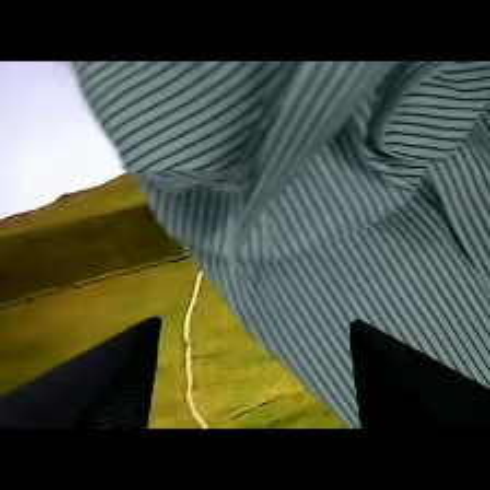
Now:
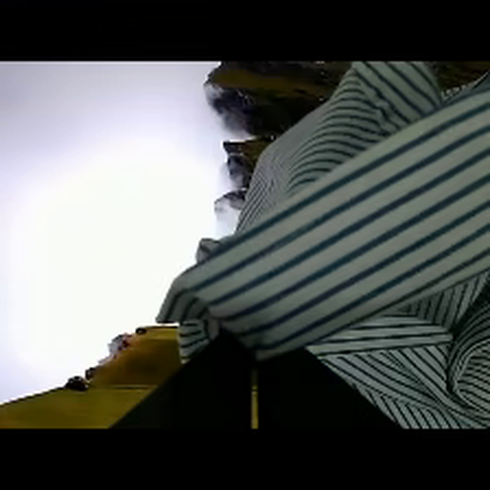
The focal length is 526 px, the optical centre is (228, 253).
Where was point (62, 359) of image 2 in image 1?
out of view
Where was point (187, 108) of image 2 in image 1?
out of view
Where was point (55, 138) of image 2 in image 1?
out of view
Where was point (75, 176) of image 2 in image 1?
out of view
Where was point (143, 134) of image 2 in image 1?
out of view
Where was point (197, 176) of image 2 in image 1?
out of view
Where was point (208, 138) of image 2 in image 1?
out of view
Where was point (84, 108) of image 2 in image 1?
out of view
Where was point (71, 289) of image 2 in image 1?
out of view
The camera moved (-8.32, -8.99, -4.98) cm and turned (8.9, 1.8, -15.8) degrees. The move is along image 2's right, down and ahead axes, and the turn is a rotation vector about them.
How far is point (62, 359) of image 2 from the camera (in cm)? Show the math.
Match in image 1: out of view, so can't triangulate
Estimated depth ≈ 40.4 cm
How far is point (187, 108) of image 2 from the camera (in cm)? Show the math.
Match in image 1: out of view, so can't triangulate
Estimated depth ≈ 43.3 cm
